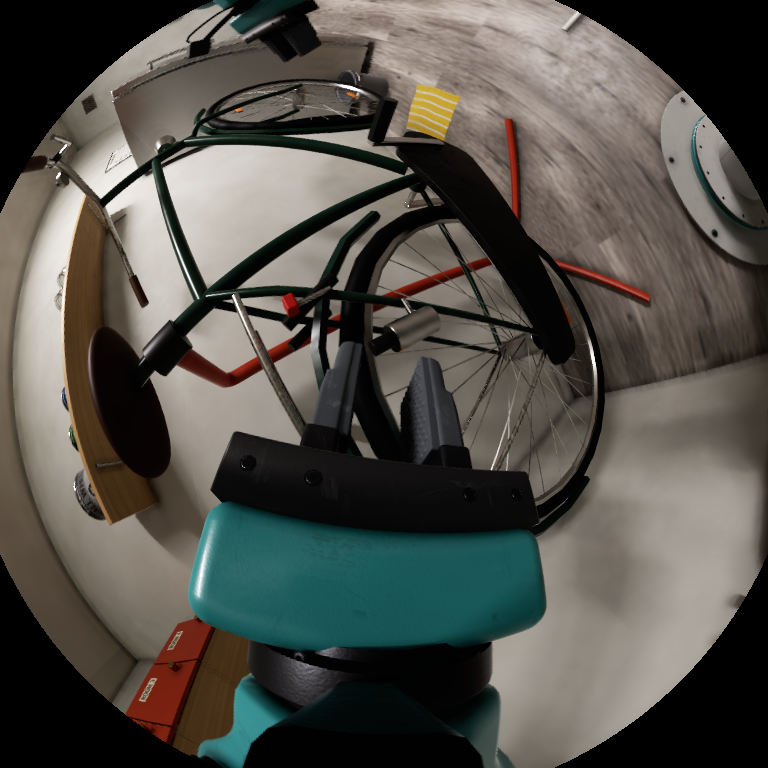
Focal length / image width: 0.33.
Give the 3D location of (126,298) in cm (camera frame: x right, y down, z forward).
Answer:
(-98.7, -32.8, 56.7)

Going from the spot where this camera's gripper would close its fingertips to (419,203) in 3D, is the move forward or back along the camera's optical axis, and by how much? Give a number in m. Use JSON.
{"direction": "forward", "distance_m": 0.429}

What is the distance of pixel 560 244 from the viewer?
0.731m

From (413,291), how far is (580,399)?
0.974 metres

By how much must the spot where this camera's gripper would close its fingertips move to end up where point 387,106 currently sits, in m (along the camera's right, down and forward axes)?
(0.006, -0.429, 0.091)

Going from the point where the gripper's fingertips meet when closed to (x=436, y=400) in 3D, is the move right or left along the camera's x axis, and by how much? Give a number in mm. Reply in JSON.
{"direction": "right", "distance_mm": 21}

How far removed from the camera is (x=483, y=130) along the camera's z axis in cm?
63.2

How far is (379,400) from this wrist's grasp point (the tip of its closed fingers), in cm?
19.9

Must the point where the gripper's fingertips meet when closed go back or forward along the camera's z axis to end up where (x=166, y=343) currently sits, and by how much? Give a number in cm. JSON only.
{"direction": "forward", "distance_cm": 11.3}

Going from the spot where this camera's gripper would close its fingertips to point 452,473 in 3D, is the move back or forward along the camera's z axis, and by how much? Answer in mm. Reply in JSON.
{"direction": "back", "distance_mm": 63}

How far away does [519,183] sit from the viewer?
70.3 cm

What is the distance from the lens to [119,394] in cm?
19.4

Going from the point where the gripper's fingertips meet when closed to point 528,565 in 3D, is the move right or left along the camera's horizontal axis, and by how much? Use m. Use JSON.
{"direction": "right", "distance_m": 0.040}

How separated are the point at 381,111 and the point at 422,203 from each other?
35.5cm

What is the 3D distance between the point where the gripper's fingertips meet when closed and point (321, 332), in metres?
0.215

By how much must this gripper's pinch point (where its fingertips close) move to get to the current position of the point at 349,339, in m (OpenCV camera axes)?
(-0.045, -0.055, 0.192)

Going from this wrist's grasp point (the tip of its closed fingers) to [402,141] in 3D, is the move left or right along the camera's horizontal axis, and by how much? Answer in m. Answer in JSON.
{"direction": "right", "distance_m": 0.034}

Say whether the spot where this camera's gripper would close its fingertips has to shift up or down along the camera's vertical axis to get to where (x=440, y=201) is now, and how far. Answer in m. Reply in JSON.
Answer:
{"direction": "up", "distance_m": 0.523}

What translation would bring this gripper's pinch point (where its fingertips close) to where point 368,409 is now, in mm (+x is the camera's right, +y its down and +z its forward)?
(-19, 35, 182)
